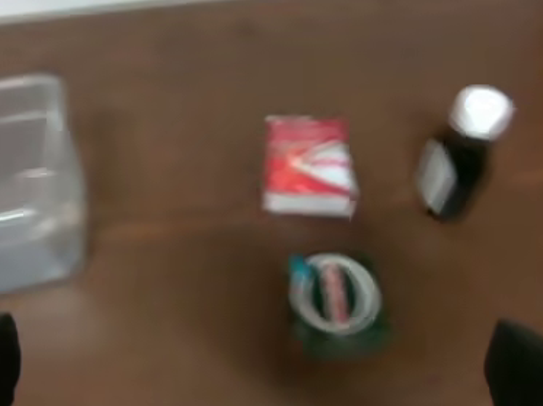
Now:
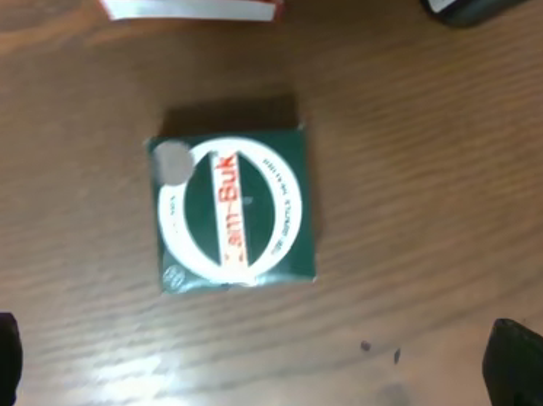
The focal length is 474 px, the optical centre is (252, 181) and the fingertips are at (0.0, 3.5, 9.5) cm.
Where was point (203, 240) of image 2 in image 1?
[318, 306]
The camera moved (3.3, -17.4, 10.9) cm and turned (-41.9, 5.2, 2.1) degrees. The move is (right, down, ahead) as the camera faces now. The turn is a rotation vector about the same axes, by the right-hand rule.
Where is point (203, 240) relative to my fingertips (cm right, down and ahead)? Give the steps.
In image 1: (318, 306)
Lens distortion: small
Corrected for the turn = (318, 306) rotated by (41.9, -5.2, -2.1) degrees = (274, -64)
Disparity in y = -64 − 240 = -304 px
Pixels from centre = -64 − 181 = -245 px
Depth = (focal length × move down − pixels from centre × move ahead) / disparity = (474 × (-17.4) − (-245) × 10.9) / (-304) = (-8247.6 − (-2670.5)) / (-304) = -5577.1 / (-304) = 18.3 cm
Right of the camera = (x − centre x) × depth / focal length = (203 − 252) × 18.3 / 474 = -1.9 cm
Down from the camera = (y − centre y) × depth / focal length = (240 − 181) × 18.3 / 474 = 2.3 cm
From the fingertips = (right, down, depth) − fingertips = (-1.9, 2.3, 18.3) − (0.0, 3.5, 9.5) = (-1.9, -1.2, 8.8) cm
If I closed now, would that point be between the fingertips? no
